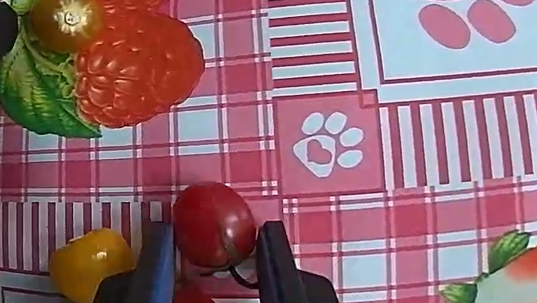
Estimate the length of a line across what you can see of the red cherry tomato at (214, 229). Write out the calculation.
Physical size ≈ 2.2 cm
Opposite edges: (208, 182), (220, 267)
Size in pixels = √((220 − 208)² + (267 − 182)²) = 86 px
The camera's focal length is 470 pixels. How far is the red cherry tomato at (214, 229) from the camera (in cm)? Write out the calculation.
Distance = focal length × physical size / size in pixels = 470 × 2.2 / 86 = 12.0 cm
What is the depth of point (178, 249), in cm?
13.3
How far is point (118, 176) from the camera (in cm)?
14.3
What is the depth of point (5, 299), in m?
0.144
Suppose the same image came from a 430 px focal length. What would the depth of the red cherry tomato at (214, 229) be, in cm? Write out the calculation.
Distance = focal length × physical size / size in pixels = 430 × 2.2 / 86 = 11.0 cm
